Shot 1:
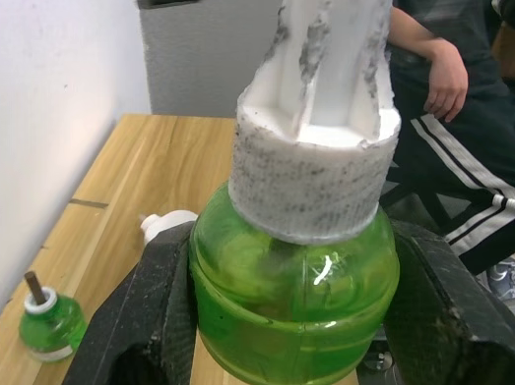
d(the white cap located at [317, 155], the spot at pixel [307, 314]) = 3 centimeters
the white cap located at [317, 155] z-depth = 6 centimeters
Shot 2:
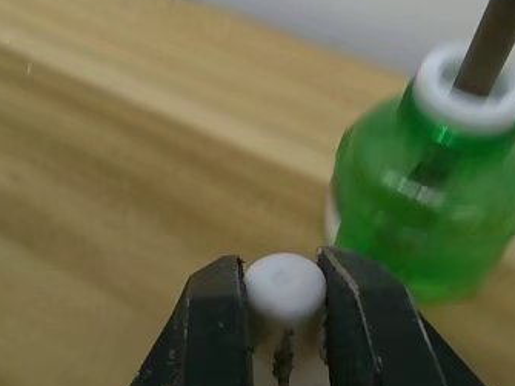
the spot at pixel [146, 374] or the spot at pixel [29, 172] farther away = the spot at pixel [29, 172]
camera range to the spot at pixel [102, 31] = 23 centimeters
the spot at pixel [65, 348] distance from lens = 15 centimeters
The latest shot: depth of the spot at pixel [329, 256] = 10 centimeters
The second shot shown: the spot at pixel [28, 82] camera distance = 21 centimeters
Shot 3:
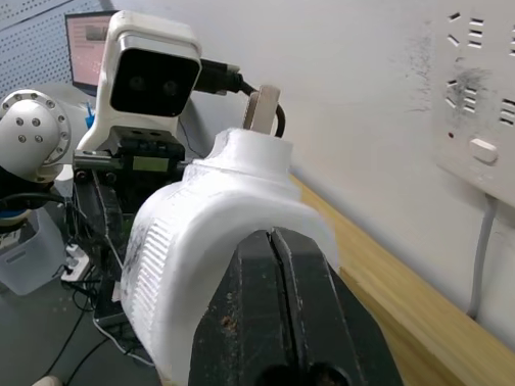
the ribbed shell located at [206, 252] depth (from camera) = 10 centimeters
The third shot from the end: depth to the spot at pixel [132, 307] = 6 centimeters
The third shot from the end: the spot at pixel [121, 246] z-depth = 37 centimeters
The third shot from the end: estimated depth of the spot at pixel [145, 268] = 7 centimeters
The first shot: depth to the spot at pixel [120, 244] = 37 centimeters
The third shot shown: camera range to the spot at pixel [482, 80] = 23 centimeters
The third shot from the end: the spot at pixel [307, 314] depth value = 6 centimeters
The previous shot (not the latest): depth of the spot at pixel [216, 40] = 23 centimeters
